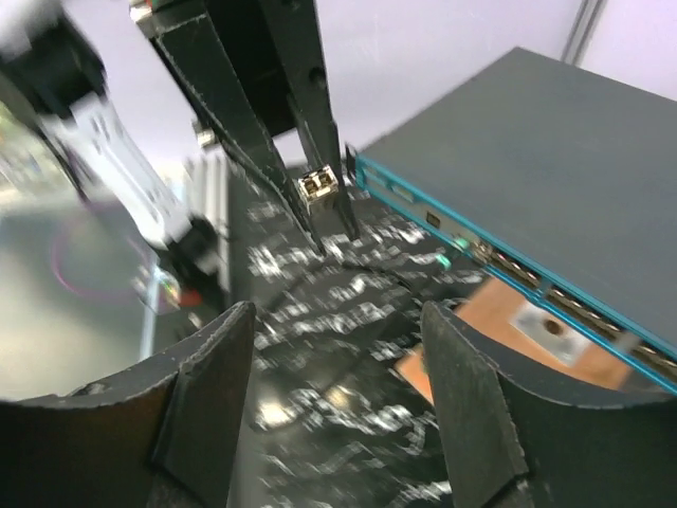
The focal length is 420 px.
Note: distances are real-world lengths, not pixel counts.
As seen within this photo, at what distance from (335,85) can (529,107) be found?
0.45 meters

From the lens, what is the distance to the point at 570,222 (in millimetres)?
342

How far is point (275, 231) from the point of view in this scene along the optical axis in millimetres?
766

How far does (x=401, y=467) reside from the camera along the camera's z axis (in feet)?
1.73

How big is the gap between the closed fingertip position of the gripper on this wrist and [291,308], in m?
0.53

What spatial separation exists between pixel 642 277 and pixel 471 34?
2.055 ft

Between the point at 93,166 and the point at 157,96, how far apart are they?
34.5 centimetres

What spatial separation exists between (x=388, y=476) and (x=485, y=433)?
49.9 centimetres

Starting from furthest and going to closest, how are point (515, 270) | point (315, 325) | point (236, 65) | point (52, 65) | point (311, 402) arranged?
point (315, 325) → point (311, 402) → point (52, 65) → point (515, 270) → point (236, 65)

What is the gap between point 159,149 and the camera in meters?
0.85

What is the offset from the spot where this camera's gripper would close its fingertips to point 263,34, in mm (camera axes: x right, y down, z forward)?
(-33, -117, 30)

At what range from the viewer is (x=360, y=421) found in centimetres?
56.2

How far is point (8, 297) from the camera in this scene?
0.71m

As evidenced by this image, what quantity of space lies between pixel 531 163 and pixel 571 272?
12.5cm

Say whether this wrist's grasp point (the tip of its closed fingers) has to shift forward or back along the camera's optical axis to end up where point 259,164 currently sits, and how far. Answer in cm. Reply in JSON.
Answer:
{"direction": "forward", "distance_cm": 4.1}

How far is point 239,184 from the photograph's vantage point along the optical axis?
0.84m

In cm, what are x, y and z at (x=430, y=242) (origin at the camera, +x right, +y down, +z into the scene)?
(15.4, -2.8, 73.1)

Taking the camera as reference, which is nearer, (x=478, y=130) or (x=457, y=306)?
(x=478, y=130)

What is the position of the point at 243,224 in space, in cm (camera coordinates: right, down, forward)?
(-18.6, -6.3, 78.1)

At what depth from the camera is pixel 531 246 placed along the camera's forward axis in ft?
1.09

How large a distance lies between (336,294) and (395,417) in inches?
8.35

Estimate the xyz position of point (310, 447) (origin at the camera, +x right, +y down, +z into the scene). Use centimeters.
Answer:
(-4.3, 25.0, 54.7)

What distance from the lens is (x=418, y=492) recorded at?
0.51 meters

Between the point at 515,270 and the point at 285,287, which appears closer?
the point at 515,270

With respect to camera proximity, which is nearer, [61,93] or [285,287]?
[61,93]

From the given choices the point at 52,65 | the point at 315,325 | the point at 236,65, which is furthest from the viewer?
the point at 315,325

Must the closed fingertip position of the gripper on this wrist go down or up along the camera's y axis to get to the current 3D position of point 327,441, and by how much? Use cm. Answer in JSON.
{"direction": "down", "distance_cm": 22.5}
